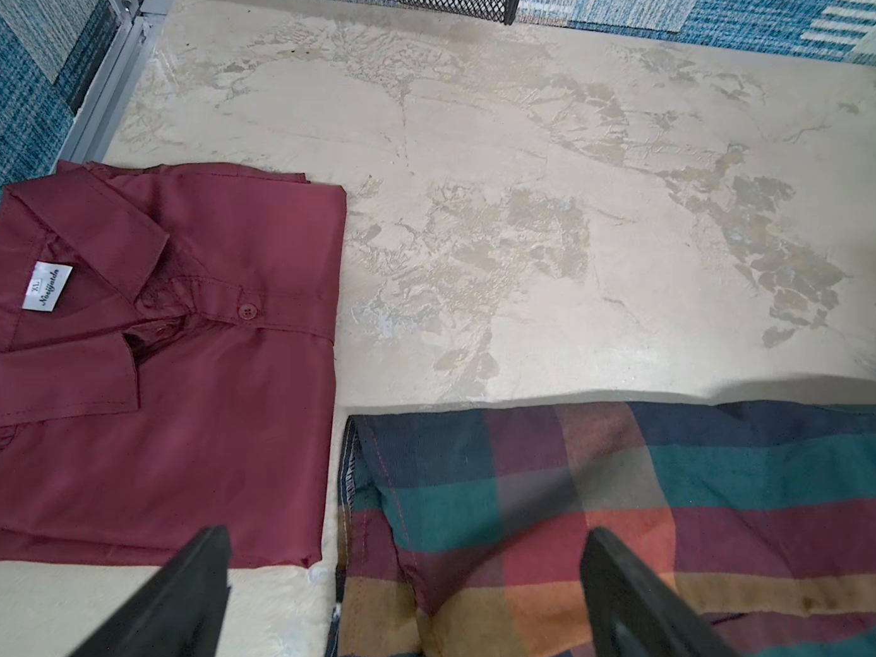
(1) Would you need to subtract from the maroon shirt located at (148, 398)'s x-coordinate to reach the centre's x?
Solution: no
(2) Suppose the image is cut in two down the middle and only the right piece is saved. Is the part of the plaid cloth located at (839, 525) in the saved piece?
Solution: yes
